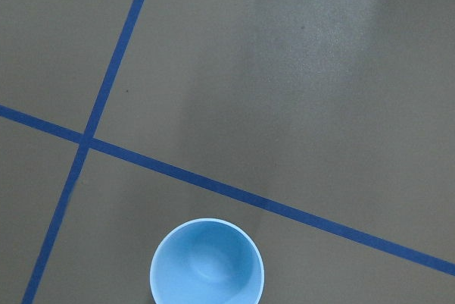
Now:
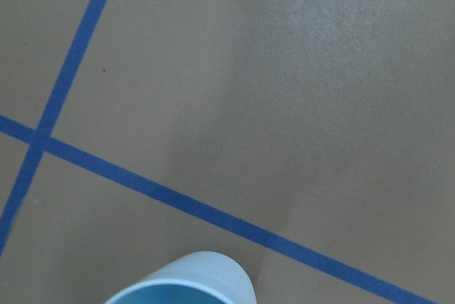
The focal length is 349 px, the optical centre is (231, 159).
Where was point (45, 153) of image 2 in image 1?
[90, 149]
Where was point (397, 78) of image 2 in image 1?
[323, 82]
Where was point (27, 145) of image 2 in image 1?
[77, 144]
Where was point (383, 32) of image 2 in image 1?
[311, 52]
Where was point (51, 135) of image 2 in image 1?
[94, 136]
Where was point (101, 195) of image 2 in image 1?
[129, 175]
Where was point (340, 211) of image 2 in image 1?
[292, 174]
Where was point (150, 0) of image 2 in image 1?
[155, 43]
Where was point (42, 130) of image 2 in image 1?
[87, 133]
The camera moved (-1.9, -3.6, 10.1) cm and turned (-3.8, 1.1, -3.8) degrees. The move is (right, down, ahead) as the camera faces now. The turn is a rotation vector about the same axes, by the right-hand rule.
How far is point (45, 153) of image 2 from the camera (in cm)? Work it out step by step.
In image 1: (90, 149)
Lens distortion: small
With the camera's turn undone = (90, 149) rotated by (3.8, -1.1, 3.8) degrees = (83, 116)
Shift in x = 83 - 45 = 38 px
Pixels from centre = 83 - 231 = -148 px
Depth = (focal length · move right - pixels from centre · move ahead) / shift = (349 · (-1.9) - (-148) · 10.1) / 38 = (-663.1 - (-1494.8)) / 38 = 831.7 / 38 = 21.9 cm
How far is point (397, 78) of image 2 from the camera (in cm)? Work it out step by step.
In image 1: (323, 82)
Lens distortion: small
With the camera's turn undone = (323, 82) rotated by (3.8, -1.1, 3.8) degrees = (323, 64)
Shift in x = 323 - 397 = -74 px
Pixels from centre = 323 - 231 = 92 px
Depth = (focal length · move right - pixels from centre · move ahead) / shift = (349 · (-1.9) - 92 · 10.1) / (-74) = (-663.1 - 929.2) / (-74) = -1592.3 / (-74) = 21.5 cm
